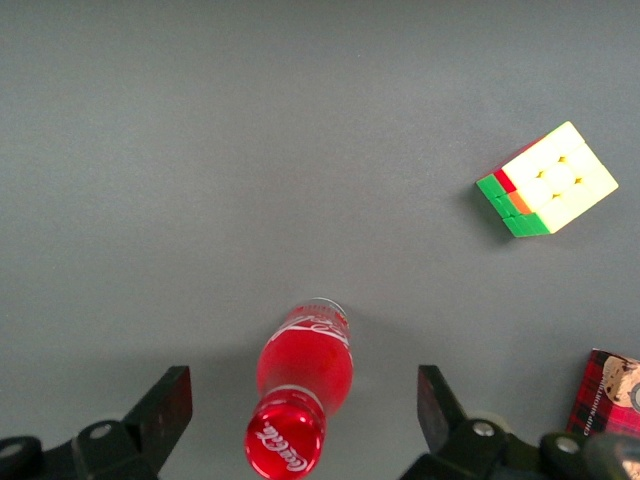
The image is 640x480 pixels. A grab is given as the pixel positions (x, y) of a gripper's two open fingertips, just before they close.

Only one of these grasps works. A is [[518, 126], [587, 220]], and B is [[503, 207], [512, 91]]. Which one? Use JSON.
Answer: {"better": "A", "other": "finger_hits_object"}

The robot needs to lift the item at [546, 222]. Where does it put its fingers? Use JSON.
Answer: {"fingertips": [[510, 139], [565, 228]]}

